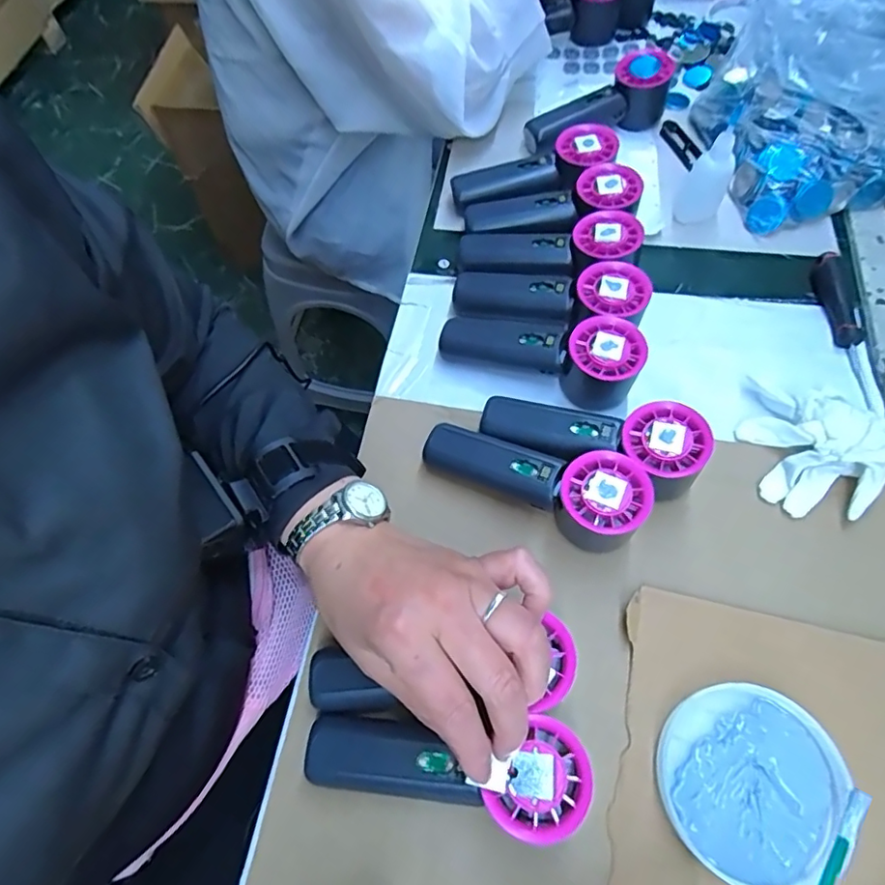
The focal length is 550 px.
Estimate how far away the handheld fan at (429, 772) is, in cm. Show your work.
Opposite edges: (314, 721), (592, 799)
Physical span ≈ 16.3 cm
Apparent span = √((592 - 314)² + (799 - 721)²) = 289 px
Distance = focal length × physical span / apparent span = 550 × 16.3 / 289 = 31.0 cm
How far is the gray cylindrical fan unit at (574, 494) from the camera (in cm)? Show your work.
Opposite edges: (437, 425), (635, 530)
Physical span ≈ 15.9 cm
Apparent span = √((635 - 437)² + (530 - 425)²) = 224 px
Distance = focal length × physical span / apparent span = 550 × 15.9 / 224 = 39.0 cm
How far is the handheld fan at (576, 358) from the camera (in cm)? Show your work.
Opposite edges: (439, 352), (648, 352)
Physical span ≈ 16.7 cm
Apparent span = 648 - 439 = 209 px
Distance = focal length × physical span / apparent span = 550 × 16.7 / 209 = 43.9 cm
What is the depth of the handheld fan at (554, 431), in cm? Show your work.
Opposite edges: (490, 397), (698, 476)
Physical span ≈ 16.1 cm
Apparent span = √((698 - 490)² + (476 - 397)²) = 222 px
Distance = focal length × physical span / apparent span = 550 × 16.1 / 222 = 39.9 cm
